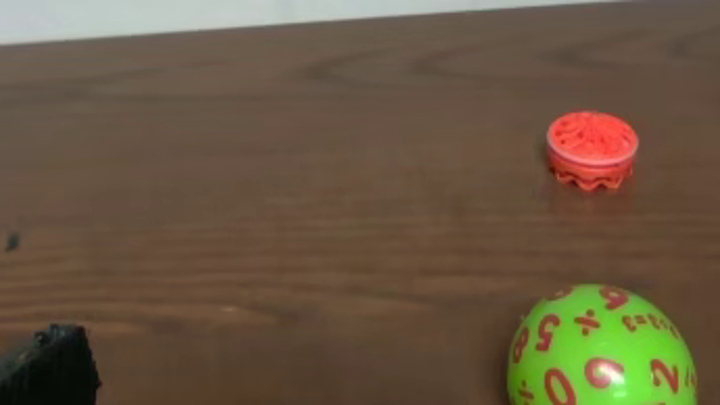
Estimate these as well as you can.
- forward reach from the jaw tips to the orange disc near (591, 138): 27.7 cm
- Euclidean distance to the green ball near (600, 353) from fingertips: 14.3 cm
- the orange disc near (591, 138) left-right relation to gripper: right
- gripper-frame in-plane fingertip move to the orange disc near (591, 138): right by 10.8 cm and down by 10.8 cm
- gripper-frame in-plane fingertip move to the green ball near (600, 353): right by 6.3 cm and down by 9.0 cm
